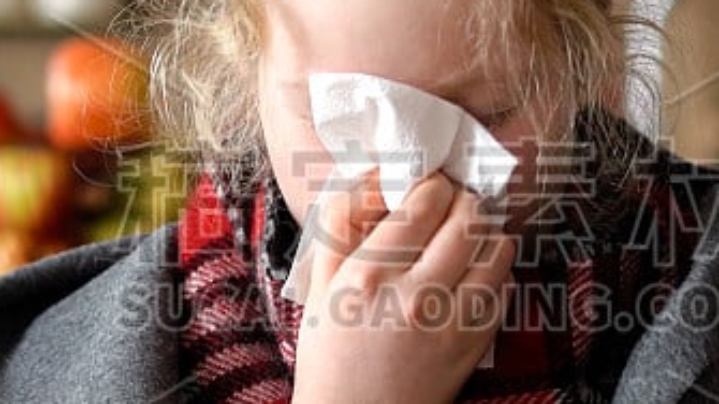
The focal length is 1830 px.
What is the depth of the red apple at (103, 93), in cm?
139.4
